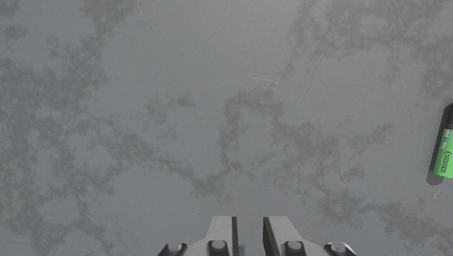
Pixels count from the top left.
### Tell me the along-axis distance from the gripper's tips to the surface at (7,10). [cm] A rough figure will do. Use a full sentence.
The approach-axis offset between the TCP and the surface at (7,10) is 5 centimetres.

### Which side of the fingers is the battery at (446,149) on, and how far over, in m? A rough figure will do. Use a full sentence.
The horizontal offset in the image from the tool tip to the battery at (446,149) is 0.12 metres right.

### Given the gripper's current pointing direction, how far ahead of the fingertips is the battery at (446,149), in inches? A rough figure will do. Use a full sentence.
Looking down the gripper's axis, the fingertips are behind the battery at (446,149) by 2 inches.

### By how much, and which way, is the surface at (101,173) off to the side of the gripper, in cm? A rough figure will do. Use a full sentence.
The left/right gap between the gripper fingers and the surface at (101,173) measures 9 centimetres left.

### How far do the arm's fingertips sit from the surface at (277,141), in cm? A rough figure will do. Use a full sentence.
The gap from the gripper tips to the surface at (277,141) is around 7 centimetres.

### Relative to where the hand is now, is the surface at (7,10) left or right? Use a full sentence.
Relative to the gripper, the surface at (7,10) is on the left.

